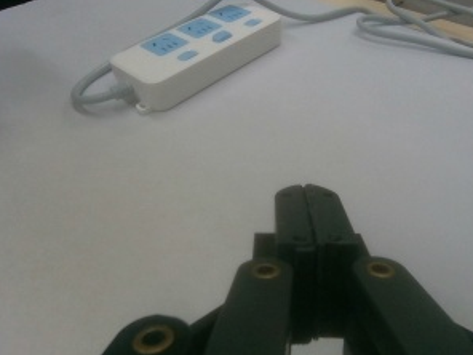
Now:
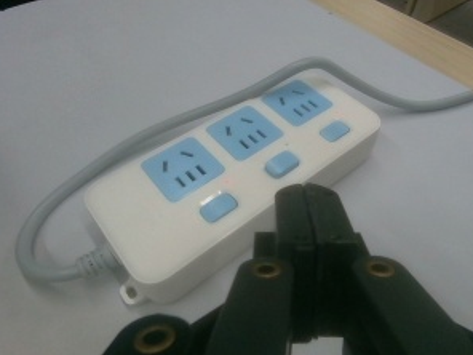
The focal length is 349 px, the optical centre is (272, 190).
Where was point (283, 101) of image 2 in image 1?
[222, 14]
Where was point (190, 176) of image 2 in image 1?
[170, 46]
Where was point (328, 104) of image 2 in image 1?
[248, 12]
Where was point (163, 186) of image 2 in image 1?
[155, 51]
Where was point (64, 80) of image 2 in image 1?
[78, 32]
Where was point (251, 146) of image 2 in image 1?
[203, 32]
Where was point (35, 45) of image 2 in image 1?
[53, 17]
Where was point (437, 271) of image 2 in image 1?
[319, 84]
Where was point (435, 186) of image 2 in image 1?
[321, 52]
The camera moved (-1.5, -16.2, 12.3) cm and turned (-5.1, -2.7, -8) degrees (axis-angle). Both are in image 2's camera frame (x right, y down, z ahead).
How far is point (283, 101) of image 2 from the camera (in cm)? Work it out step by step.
Match in image 1: (222, 14)
Lens distortion: small
Corrected for the turn = (222, 14) rotated by (5.1, 2.7, 8) degrees = (265, -30)
Shift in y = -30 - 101 = -131 px
Pixels from centre = -30 - 190 = -220 px
Depth = (focal length * move down - pixels from centre * move ahead) / shift = (349 * (-16.2) - (-220) * 12.3) / (-131) = (-5653.8 - (-2706)) / (-131) = -2947.8 / (-131) = 22.5 cm
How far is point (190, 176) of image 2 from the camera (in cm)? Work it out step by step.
Match in image 1: (170, 46)
Lens distortion: small
Corrected for the turn = (170, 46) rotated by (5.1, 2.7, 8) degrees = (207, -2)
Shift in y = -2 - 176 = -178 px
Pixels from centre = -2 - 190 = -192 px
Depth = (focal length * move down - pixels from centre * move ahead) / shift = (349 * (-16.2) - (-192) * 12.3) / (-178) = (-5653.8 - (-2361.6)) / (-178) = -3292.2 / (-178) = 18.5 cm
